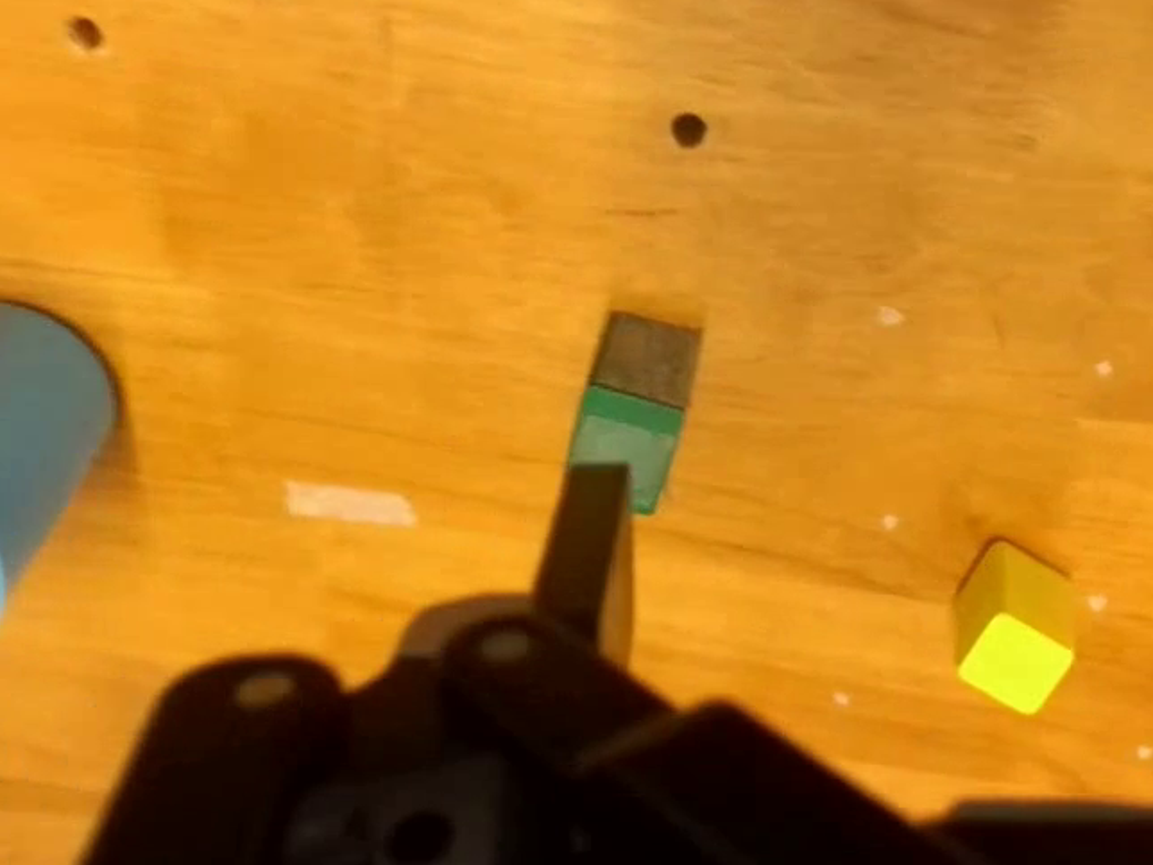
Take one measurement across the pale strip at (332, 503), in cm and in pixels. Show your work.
Actual size ~ 4.2 cm
Opposite edges: (285, 498), (415, 513)
Size in pixels = sqrt((415 - 285)**2 + (513 - 498)**2) = 131 px
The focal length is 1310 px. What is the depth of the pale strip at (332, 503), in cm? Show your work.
Distance = focal length * actual size / size in pixels = 1310 * 4.2 / 131 = 42.0 cm
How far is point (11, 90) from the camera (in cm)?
35.9
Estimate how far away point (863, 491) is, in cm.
40.5
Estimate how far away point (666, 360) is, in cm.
37.5
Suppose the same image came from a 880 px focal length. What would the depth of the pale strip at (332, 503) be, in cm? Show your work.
Distance = focal length * actual size / size in pixels = 880 * 4.2 / 131 = 28.2 cm
